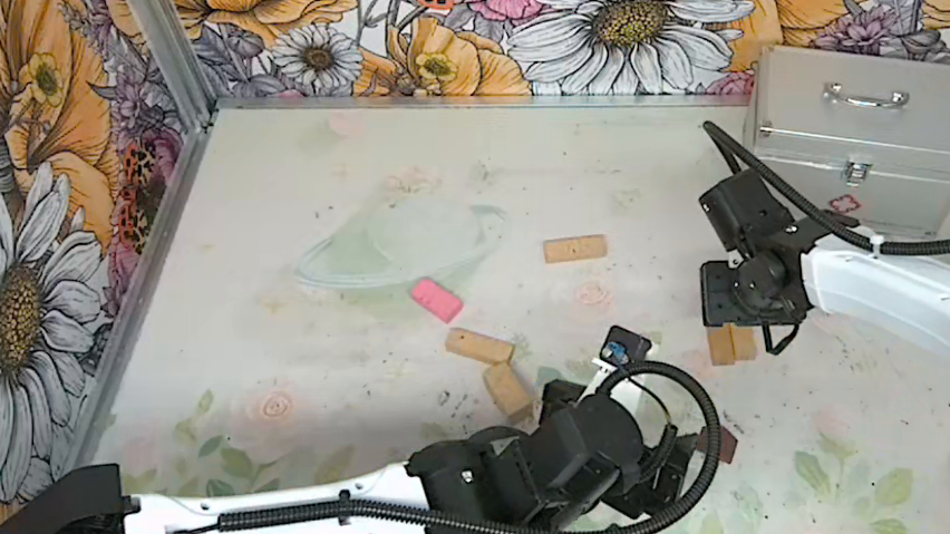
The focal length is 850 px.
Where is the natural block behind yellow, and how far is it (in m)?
(568, 249), 1.059 m
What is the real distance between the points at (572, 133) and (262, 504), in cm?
78.8
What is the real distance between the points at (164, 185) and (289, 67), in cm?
24.0
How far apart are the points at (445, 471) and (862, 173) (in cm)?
64.4
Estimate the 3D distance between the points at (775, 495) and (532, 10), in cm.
67.7
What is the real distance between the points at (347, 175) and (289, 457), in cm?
40.0
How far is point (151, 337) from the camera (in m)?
0.996
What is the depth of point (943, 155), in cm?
97.5
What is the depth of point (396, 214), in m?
1.116
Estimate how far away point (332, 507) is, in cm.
51.2
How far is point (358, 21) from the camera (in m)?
1.173
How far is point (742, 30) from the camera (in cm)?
118.3
